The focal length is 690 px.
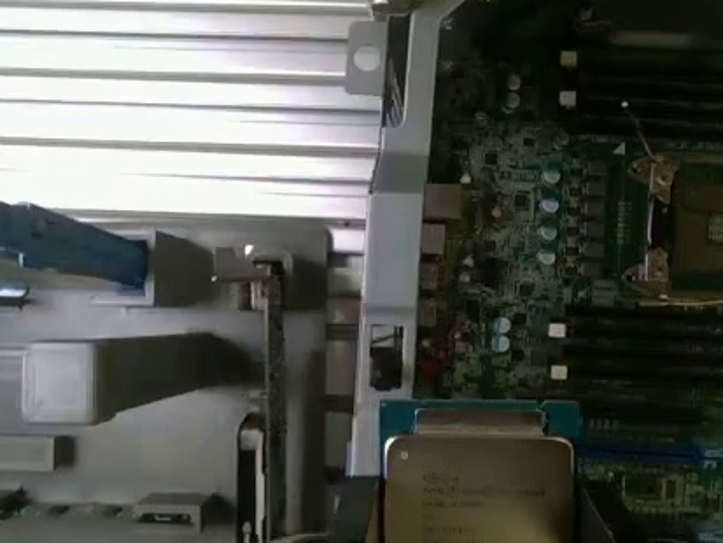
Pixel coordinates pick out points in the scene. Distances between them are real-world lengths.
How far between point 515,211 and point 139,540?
265 mm

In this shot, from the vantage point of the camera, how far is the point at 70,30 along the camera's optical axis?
41.3 cm

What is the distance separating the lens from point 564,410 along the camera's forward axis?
144 millimetres

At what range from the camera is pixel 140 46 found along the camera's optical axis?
0.407m

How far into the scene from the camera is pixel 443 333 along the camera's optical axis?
353mm

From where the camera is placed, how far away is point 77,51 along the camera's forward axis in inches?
16.20

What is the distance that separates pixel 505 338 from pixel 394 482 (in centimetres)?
21.9

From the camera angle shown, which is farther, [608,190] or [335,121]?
[335,121]

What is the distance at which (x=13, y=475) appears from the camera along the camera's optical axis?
391 mm

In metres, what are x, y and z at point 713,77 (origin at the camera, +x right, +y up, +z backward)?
(0.182, 0.101, -0.346)

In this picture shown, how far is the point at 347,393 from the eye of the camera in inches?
14.80

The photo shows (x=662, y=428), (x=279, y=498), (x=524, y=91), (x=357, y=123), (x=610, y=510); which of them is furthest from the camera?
(x=357, y=123)

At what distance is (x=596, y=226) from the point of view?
344mm

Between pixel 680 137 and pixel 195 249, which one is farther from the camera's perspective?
pixel 195 249

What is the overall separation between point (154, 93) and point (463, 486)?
33.4cm

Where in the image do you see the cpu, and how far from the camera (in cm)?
(478, 515), 13.3 cm

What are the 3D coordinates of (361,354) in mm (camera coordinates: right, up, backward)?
(0, -25, -209)

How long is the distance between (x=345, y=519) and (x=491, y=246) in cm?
25.3
